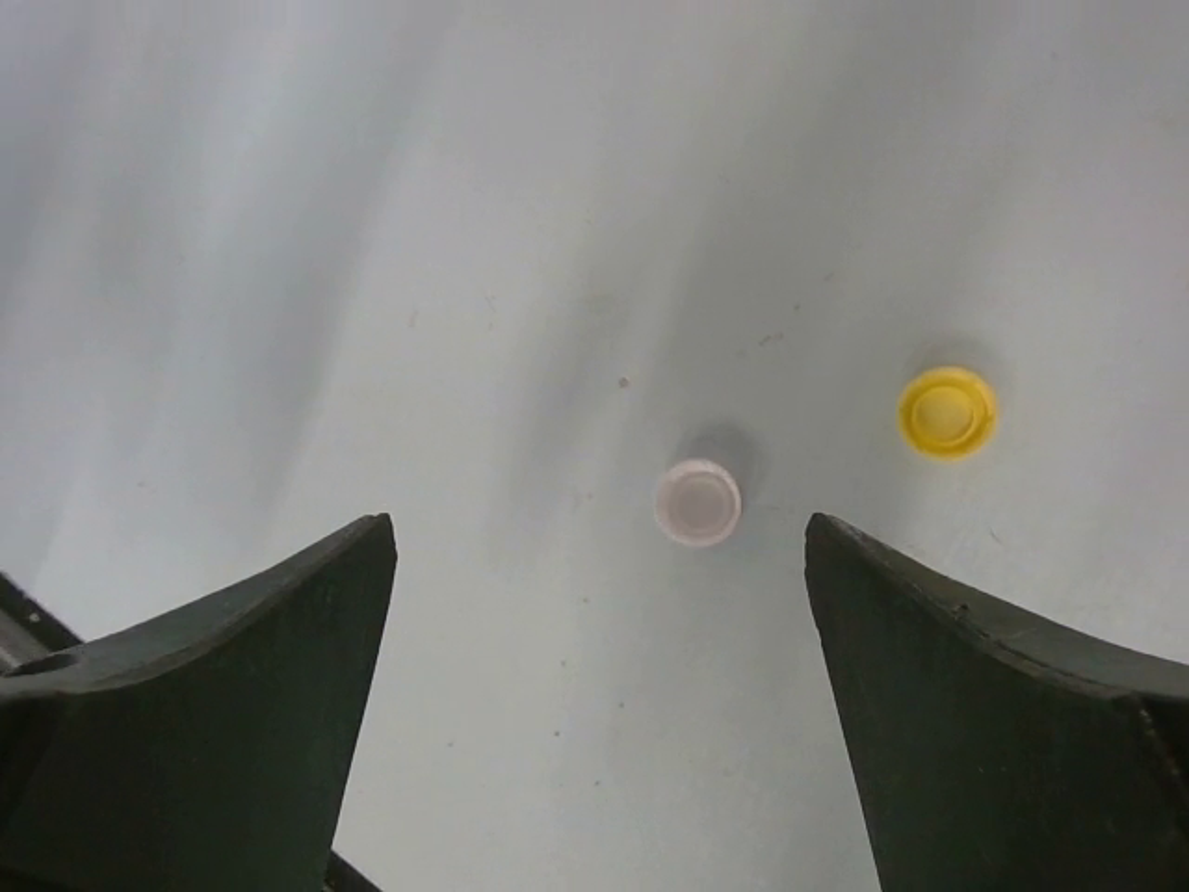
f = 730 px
1. If someone named the wrong side of the white cap at (699, 502) for the round yellow cap at (948, 404) from the camera's view, which side would a correction say: left or right?
right
2. Would it be false to say the white cap at (699, 502) is to the left of the round yellow cap at (948, 404) from the camera's view?
no
